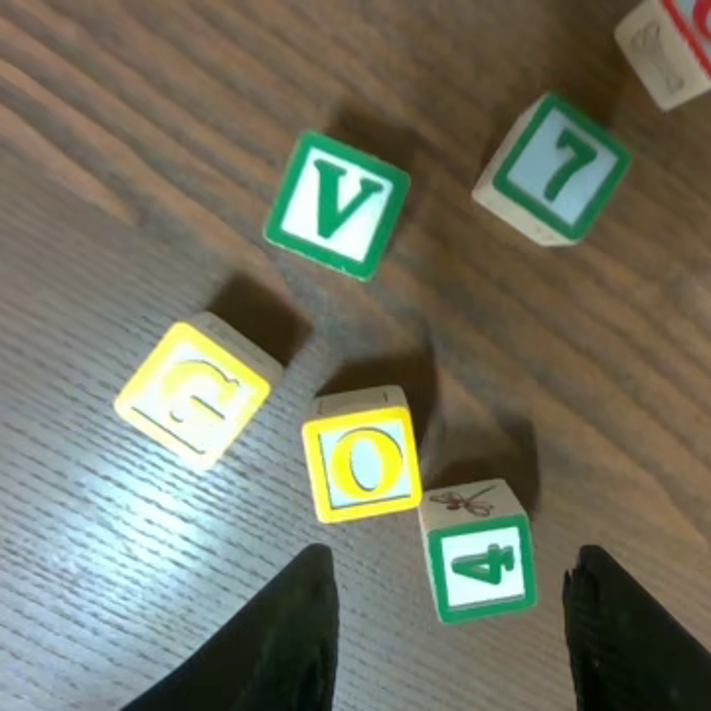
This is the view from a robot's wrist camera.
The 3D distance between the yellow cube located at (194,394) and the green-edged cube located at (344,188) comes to 7 cm.
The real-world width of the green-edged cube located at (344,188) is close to 3 cm.
